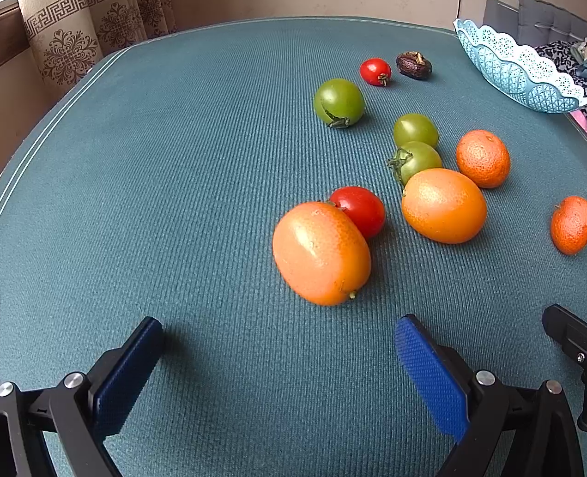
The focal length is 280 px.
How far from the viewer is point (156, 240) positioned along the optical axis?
138 mm

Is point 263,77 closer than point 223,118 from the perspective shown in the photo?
No

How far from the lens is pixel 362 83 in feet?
0.763

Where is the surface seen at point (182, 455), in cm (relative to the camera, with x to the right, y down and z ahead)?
(-4.3, 8.7, 8.2)

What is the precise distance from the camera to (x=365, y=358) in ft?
0.353

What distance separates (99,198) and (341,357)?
17.2 centimetres

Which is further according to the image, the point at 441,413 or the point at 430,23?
the point at 430,23

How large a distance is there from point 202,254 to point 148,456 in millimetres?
100

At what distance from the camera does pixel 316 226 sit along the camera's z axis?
0.337 ft

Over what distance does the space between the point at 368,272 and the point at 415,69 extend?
0.810 ft

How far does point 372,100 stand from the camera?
215mm

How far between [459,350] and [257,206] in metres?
0.125

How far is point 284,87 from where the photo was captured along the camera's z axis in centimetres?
22.6

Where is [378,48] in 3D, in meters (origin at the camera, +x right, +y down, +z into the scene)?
(0.116, -0.249, 0.302)

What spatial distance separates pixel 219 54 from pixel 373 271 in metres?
0.313

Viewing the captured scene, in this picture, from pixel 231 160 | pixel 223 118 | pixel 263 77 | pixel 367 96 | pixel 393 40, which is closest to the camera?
pixel 231 160

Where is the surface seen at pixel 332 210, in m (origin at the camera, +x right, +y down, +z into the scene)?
(0.015, -0.010, 0.107)

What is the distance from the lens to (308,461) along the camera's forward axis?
83 millimetres

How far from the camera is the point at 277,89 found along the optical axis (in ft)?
0.731

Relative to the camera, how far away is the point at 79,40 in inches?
13.97

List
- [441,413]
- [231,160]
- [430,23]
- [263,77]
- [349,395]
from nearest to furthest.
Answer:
[441,413] < [349,395] < [231,160] < [263,77] < [430,23]

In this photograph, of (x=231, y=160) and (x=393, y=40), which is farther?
(x=393, y=40)

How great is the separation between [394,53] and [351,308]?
337 mm
